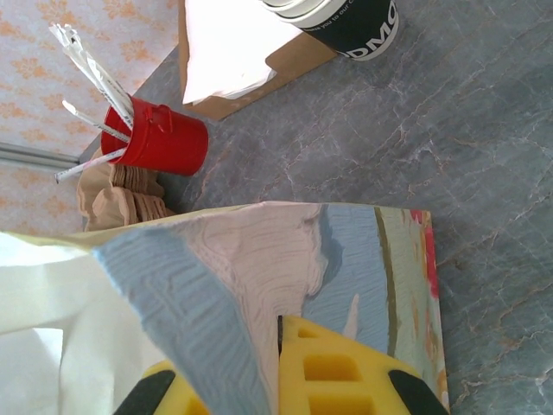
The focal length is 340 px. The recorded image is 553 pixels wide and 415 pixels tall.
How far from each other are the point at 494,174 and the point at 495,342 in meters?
0.128

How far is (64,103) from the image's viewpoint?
33.7 centimetres

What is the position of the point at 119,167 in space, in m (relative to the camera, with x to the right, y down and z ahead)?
(-0.234, -0.055, 0.492)

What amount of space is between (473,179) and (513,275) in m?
0.078

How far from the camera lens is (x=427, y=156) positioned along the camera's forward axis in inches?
11.66

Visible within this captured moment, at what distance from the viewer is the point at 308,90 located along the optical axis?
0.390 meters

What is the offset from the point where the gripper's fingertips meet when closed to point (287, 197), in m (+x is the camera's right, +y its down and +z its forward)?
(0.008, -0.043, 0.302)

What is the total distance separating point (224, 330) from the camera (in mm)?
63

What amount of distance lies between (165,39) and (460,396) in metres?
0.660

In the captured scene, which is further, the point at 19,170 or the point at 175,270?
the point at 19,170

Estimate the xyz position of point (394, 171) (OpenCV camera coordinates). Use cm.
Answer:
(10.7, -3.1, 31.4)

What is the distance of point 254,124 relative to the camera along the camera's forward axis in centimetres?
44.2

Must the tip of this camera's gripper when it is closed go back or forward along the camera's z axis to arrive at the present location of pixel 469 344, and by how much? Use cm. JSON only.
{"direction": "forward", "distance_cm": 16.8}

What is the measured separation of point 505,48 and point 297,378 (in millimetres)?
310

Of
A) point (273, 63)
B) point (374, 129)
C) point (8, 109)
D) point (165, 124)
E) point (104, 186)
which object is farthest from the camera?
point (8, 109)

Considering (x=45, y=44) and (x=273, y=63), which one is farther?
(x=45, y=44)

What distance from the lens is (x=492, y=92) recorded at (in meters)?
0.267

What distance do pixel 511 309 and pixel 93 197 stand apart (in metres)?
0.555

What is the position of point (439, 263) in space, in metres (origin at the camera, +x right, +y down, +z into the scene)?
(0.133, 0.049, 0.281)

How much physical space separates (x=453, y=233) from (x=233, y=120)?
316mm

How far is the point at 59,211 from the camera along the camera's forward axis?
840 mm

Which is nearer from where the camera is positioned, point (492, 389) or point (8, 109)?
point (492, 389)

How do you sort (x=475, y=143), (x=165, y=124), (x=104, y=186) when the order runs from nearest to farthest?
(x=475, y=143) → (x=165, y=124) → (x=104, y=186)

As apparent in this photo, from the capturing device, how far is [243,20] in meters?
0.408

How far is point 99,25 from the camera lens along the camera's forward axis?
0.552m

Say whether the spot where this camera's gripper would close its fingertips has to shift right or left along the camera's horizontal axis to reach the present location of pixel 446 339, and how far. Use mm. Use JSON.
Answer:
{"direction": "right", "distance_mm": 135}

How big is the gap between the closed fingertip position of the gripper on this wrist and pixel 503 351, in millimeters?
237
